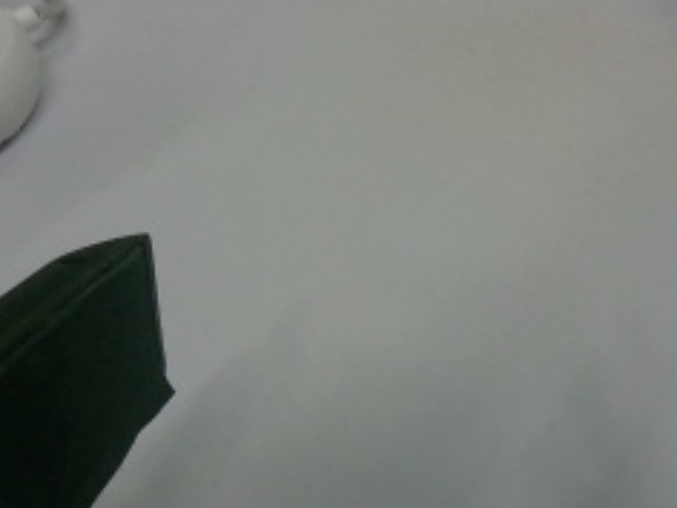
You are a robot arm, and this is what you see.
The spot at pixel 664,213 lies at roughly 21.0 cm from the camera.
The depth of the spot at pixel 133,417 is 8.5 cm.
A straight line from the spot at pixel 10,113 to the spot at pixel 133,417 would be 21.1 cm long.
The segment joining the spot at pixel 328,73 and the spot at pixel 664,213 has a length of 15.7 cm.
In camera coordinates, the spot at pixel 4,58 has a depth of 25.3 cm.
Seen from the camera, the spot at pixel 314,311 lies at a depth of 19.4 cm.
